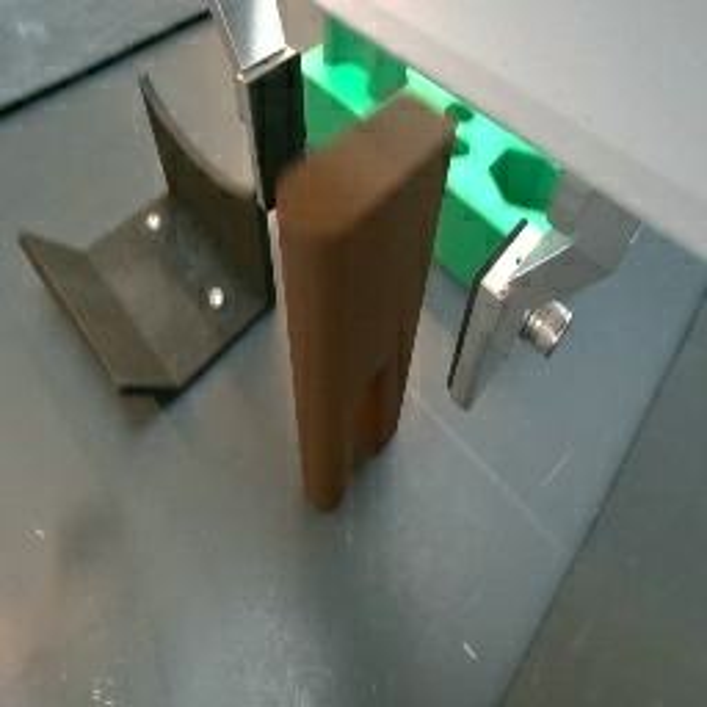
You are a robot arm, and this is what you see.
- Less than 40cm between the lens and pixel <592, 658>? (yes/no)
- Yes.
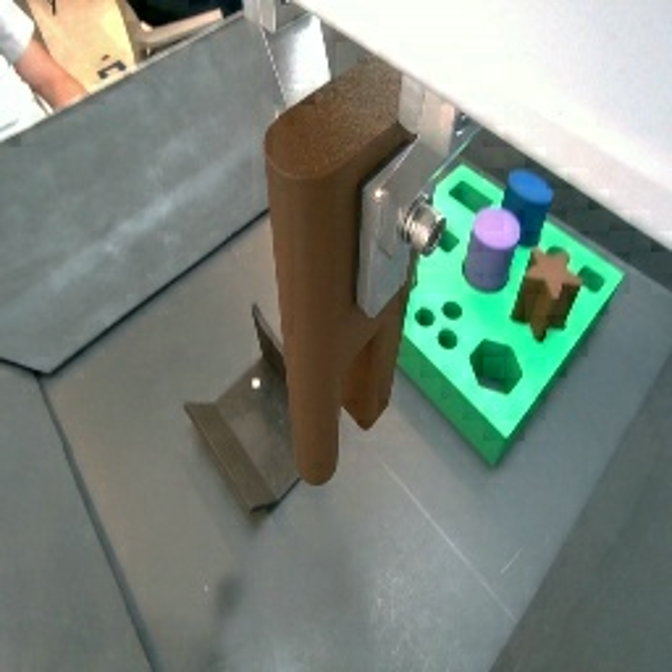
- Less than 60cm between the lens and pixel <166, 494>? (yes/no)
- Yes.
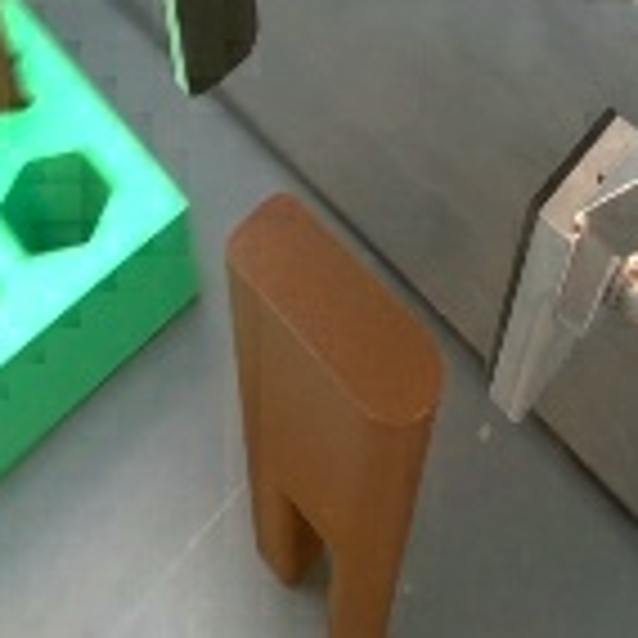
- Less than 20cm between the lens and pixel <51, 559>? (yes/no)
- No.
